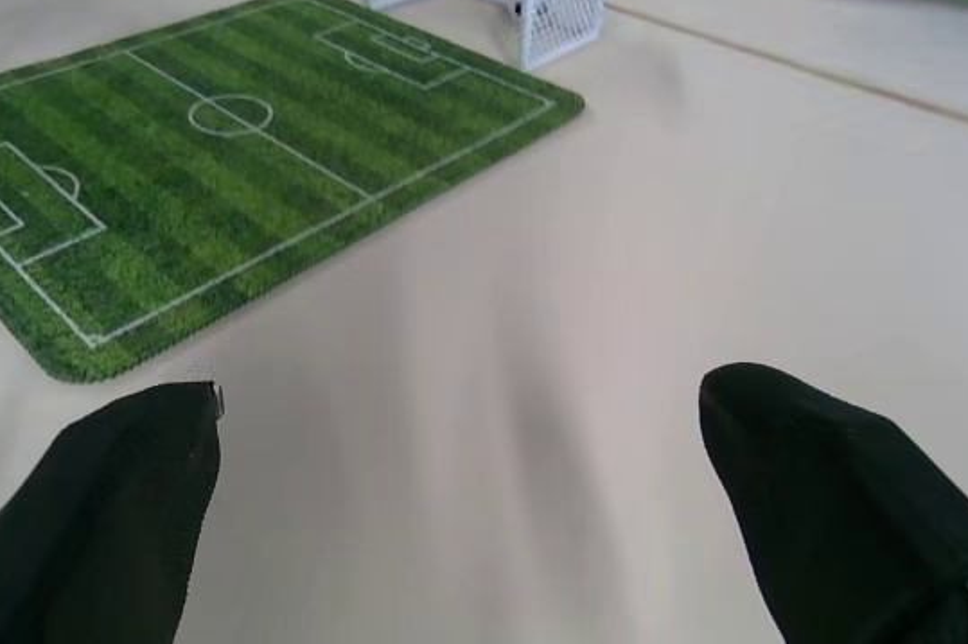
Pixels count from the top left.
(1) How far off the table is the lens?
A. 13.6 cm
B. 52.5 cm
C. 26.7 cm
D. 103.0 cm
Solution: A
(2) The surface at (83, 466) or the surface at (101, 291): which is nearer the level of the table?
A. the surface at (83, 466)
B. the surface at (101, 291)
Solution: B
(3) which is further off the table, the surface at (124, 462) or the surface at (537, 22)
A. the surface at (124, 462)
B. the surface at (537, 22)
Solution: A
